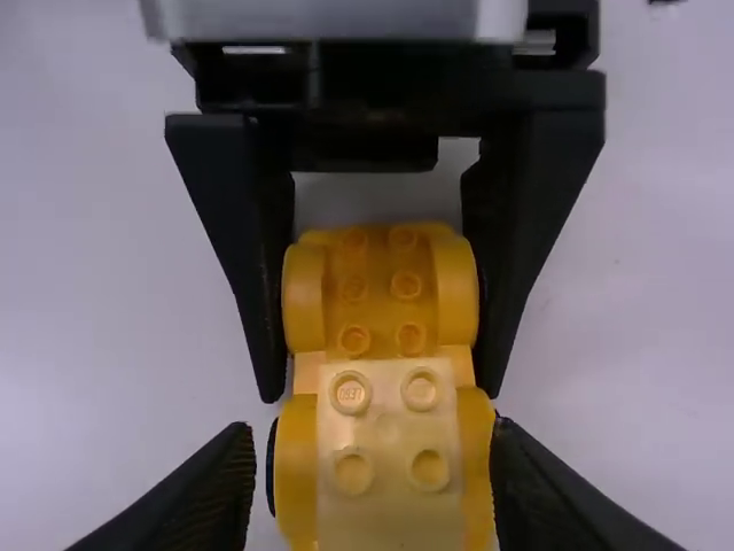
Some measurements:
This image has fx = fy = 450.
What advance is still needed to bring the fingertips level with the yellow studded block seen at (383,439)?
0.4 inches
